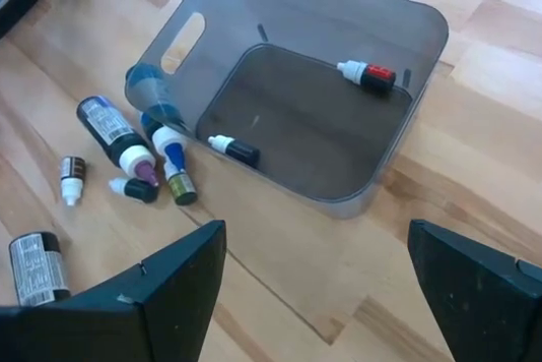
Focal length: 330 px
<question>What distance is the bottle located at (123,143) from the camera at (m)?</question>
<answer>0.291 meters.</answer>
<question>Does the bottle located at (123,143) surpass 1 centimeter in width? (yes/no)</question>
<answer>Yes.</answer>
